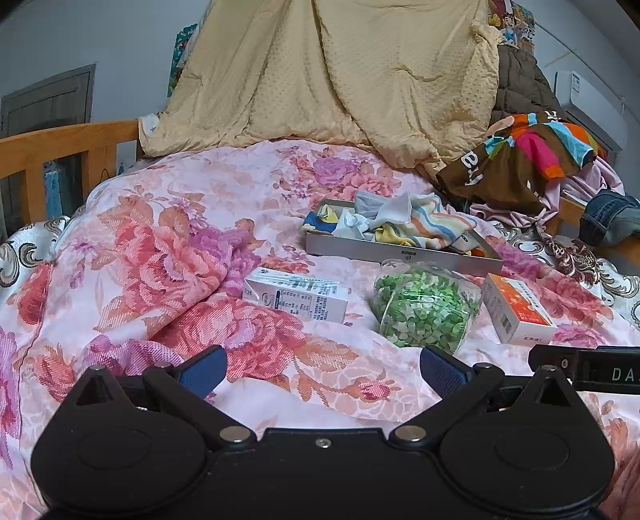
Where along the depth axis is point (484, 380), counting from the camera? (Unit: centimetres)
8.3

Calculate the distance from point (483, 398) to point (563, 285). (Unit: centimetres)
50.6

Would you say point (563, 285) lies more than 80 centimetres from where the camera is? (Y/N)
N

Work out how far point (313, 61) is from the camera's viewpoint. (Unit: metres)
0.889

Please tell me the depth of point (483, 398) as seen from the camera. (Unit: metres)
0.074

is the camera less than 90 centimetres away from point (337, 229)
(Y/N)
Y

